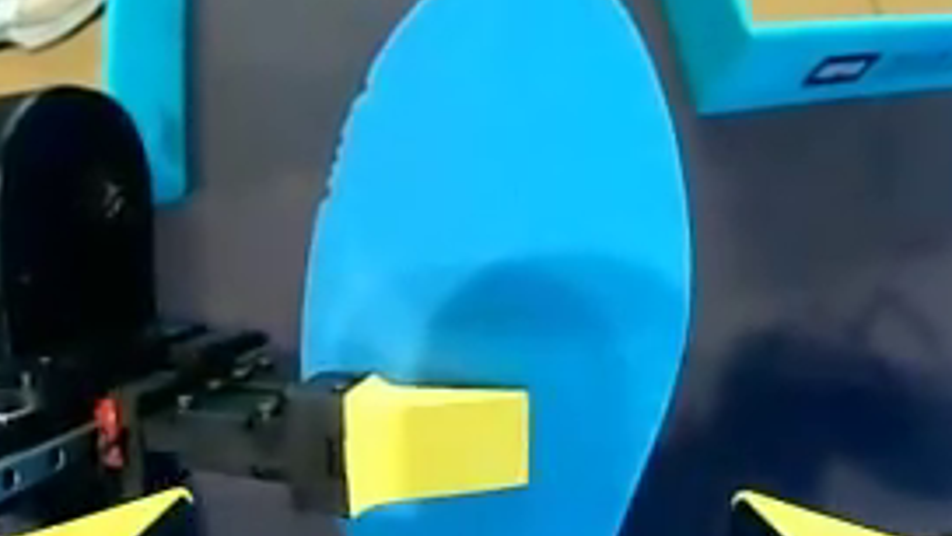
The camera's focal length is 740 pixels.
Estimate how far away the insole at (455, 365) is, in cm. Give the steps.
Physical size ≈ 8.5 cm
Edges: (301, 337), (669, 406)
Size in pixels = √((669 - 301)² + (406 - 337)²) = 374 px
Distance from the camera = focal length · physical size / size in pixels = 740 · 8.5 / 374 = 16.8 cm
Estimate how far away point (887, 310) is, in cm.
52.9
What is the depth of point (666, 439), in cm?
51.3
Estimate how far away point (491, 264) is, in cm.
16.1
